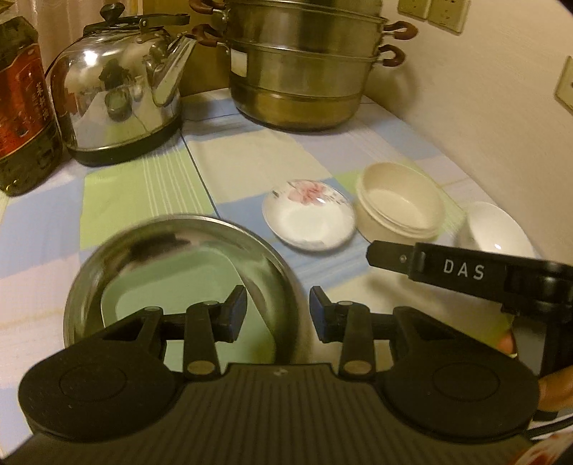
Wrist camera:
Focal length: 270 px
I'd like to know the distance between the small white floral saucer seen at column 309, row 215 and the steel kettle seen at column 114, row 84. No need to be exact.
about 13 inches
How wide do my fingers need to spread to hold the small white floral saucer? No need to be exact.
about 4 inches
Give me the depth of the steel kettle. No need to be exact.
about 11 inches
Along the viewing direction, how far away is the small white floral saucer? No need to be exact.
about 12 inches
